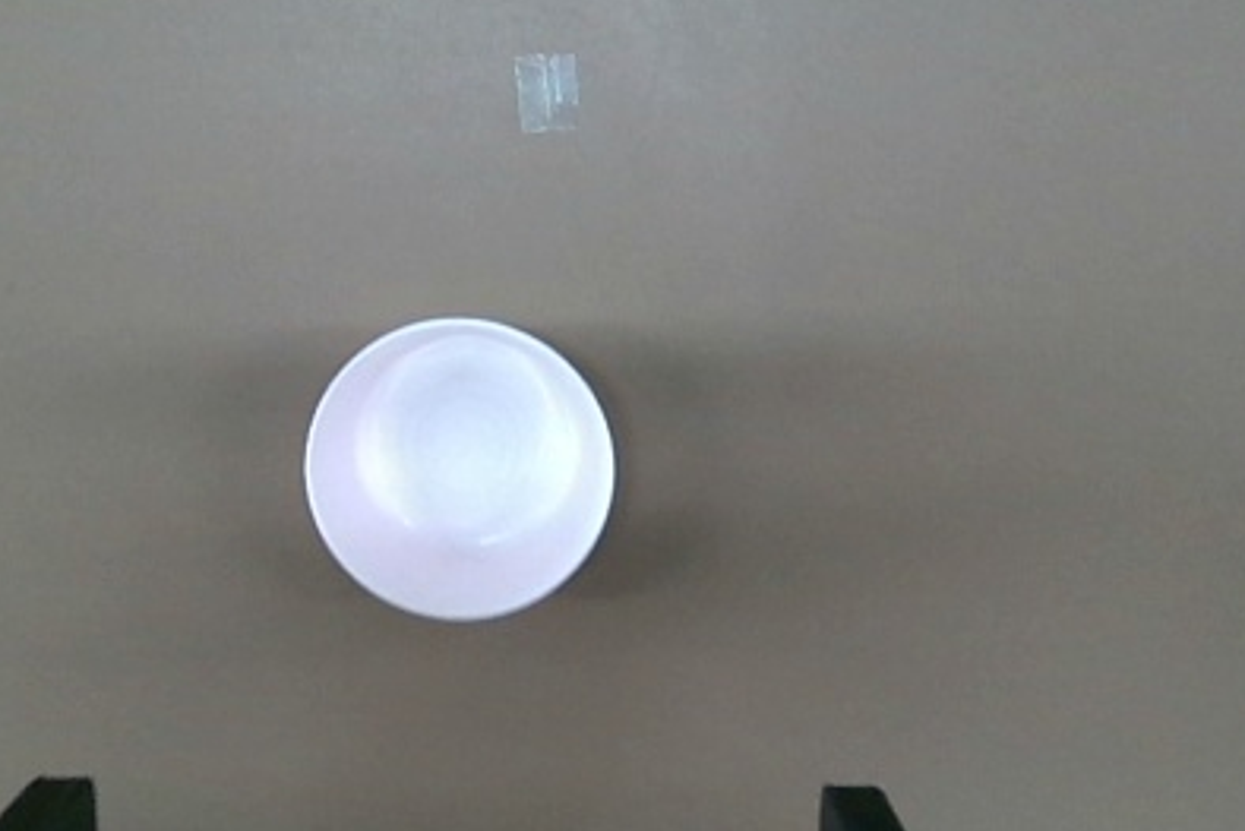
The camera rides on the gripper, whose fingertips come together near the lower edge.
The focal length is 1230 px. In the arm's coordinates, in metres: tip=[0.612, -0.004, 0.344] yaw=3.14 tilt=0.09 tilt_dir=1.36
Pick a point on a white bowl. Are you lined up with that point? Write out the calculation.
White bowl: pixel (456, 440)
Where the gripper would land: (529, 359)
Gap right in the image ≈ -0.033 m
Gap up in the image ≈ -0.039 m
Image right, in the arm's axes = (cos(yaw), sin(yaw)) = (cos(3.14), sin(3.14)) = (-1.000, 0.002)
Image up, in the arm's axes = (-sin(yaw), cos(yaw)) = (-0.002, -1.000)
Move = gap right · image right + gap up · image up = -0.033 · (-1.000, 0.002) + (-0.039) · (-0.002, -1.000) = (0.033, 0.039) m
Goal = tip + move = (0.612, -0.004) + (0.033, 0.039) = (0.645, 0.035) m
Distance to move = √(0.033² + 0.039²) = 0.051 m
Lined up (within 0.02 m)? 0.051 ≥ 0.02, so no
